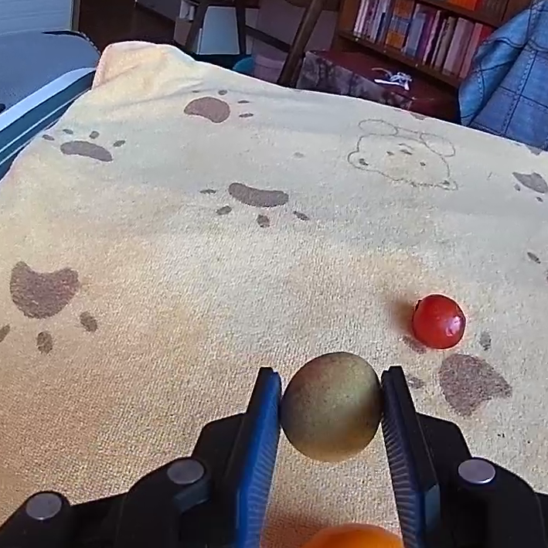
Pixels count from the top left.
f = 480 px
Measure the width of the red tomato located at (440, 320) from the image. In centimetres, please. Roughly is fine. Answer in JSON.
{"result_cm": 3}
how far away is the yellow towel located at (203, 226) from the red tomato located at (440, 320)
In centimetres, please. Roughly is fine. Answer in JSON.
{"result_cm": 15}
